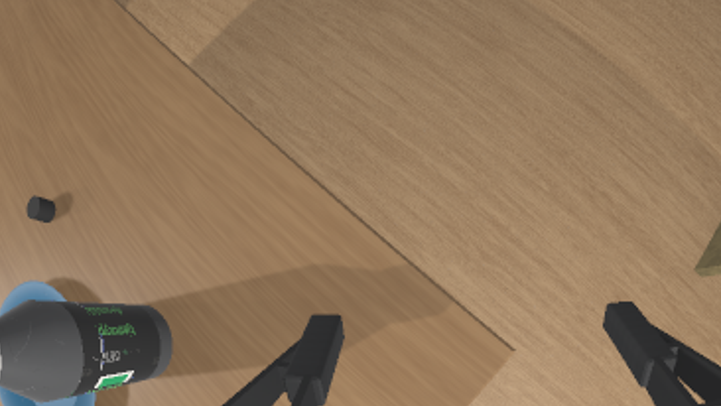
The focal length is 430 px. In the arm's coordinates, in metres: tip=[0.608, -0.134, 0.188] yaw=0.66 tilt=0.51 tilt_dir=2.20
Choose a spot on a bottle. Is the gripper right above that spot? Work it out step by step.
Bottle: pixel (62, 349)
Spot straight below the gripper: (446, 310)
Offset right in the image ≈ -0.182 m
Offset up in the image ≈ -0.021 m
Image right, in the arm's axes = (cos(yaw), sin(yaw)) = (cos(0.66), sin(0.66)) = (0.790, 0.613)
Image up, in the arm's axes = (-sin(yaw), cos(yaw)) = (-0.613, 0.790)
Move = offset right * image right + offset up * image up = -0.182 * (0.790, 0.613) + (-0.021) * (-0.613, 0.790) = (-0.131, -0.128) m
Goal = tip + move = (0.608, -0.134) + (-0.131, -0.128) = (0.477, -0.262) m
Distance to move = sqrt((-0.131)^2 + (-0.128)^2) = 0.183 m
Lined up (within 0.02 m)? 0.183 >= 0.02, so no
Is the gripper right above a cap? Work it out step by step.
Cap: pixel (40, 209)
Spot straight below the gripper: (446, 310)
Offset right in the image ≈ -0.315 m
Offset up in the image ≈ 0.071 m
Image right, in the arm's axes = (cos(yaw), sin(yaw)) = (cos(0.66), sin(0.66)) = (0.790, 0.613)
Image up, in the arm's axes = (-sin(yaw), cos(yaw)) = (-0.613, 0.790)
Move = offset right * image right + offset up * image up = -0.315 * (0.790, 0.613) + 0.071 * (-0.613, 0.790) = (-0.292, -0.137) m
Goal = tip + move = (0.608, -0.134) + (-0.292, -0.137) = (0.316, -0.271) m
Distance to move = sqrt((-0.292)^2 + (-0.137)^2) = 0.323 m
Lined up (within 0.02 m)? 0.323 >= 0.02, so no
